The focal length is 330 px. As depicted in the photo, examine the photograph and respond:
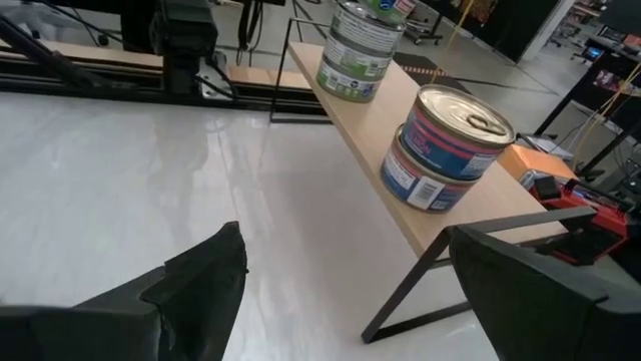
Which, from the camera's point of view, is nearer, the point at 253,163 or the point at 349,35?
the point at 349,35

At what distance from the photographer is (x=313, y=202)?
1.567 feet

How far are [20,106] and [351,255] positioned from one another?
1.624 feet

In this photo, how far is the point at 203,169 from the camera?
18.02 inches

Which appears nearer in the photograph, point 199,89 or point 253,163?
point 253,163

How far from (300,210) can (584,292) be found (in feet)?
1.33

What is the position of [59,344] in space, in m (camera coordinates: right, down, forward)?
(-0.032, 0.020, 0.039)

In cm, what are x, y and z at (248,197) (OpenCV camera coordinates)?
(-10.5, 2.1, 44.5)

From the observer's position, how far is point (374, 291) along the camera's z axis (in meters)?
0.40

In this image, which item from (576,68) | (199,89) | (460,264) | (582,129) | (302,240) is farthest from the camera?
(576,68)

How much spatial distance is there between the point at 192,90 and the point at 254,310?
0.39 meters

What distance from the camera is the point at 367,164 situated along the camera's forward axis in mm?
321

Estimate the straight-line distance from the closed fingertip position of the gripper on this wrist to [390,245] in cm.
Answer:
36.6

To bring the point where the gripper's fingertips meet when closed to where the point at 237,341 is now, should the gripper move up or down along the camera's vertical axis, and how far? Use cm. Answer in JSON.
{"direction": "down", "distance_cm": 13.5}

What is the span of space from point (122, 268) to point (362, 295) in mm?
262

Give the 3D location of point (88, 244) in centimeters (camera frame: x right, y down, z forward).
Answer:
(-24.5, 6.5, 33.1)

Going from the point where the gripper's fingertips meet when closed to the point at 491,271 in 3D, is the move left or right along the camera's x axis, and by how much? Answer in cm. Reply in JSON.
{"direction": "right", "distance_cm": 3.4}

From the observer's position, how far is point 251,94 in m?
0.62

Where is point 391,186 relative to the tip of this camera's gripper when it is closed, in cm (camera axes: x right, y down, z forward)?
(5.0, -1.4, 18.5)

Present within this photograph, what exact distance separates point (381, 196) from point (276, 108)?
1.249 feet

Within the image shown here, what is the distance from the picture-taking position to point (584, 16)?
14.415ft

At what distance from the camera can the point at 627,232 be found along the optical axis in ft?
5.52

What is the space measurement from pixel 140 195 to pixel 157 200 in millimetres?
22

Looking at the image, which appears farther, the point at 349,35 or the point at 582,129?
the point at 582,129

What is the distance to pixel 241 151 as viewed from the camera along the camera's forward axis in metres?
0.51

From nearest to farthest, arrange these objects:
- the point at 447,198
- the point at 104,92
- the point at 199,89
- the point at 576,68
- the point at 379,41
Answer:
the point at 447,198 < the point at 379,41 < the point at 104,92 < the point at 199,89 < the point at 576,68

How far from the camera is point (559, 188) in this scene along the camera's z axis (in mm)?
1735
